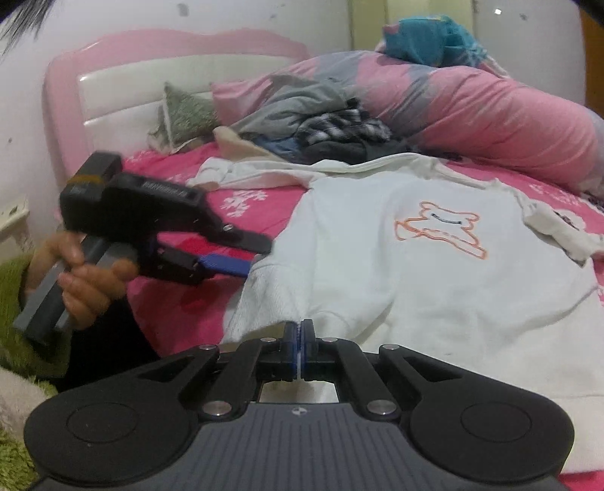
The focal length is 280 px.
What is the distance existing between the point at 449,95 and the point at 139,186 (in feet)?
2.41

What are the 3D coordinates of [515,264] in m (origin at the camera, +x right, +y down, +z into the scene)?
(0.256, 0.007, 0.265)

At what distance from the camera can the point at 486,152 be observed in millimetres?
615

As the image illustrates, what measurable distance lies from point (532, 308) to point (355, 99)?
63.9 centimetres

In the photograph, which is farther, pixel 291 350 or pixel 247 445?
pixel 291 350

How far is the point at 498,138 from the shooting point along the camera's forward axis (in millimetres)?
558

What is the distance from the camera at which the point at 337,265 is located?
28.0cm

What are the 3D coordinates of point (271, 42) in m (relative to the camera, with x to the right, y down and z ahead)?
(-0.156, -1.193, 1.207)

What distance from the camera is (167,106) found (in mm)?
818

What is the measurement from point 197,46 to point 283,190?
3.284ft

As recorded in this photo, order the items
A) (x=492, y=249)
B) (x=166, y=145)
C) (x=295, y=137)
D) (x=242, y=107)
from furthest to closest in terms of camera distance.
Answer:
(x=166, y=145) > (x=242, y=107) > (x=295, y=137) > (x=492, y=249)

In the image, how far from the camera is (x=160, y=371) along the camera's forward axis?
6.9cm

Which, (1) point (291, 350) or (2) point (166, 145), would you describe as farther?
(2) point (166, 145)

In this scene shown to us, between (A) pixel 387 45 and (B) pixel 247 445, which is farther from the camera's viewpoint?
(A) pixel 387 45

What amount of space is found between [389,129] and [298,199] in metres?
0.37

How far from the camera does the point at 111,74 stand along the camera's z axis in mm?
676

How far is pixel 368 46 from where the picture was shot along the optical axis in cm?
171.9

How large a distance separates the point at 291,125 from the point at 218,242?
47.1 centimetres

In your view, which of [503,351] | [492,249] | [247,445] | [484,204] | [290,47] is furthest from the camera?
[290,47]

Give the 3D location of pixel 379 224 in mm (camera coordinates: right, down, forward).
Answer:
(105, -45, 359)

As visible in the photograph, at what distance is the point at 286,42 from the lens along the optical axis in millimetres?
1287

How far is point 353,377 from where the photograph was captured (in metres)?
0.07

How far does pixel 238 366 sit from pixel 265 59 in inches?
61.50
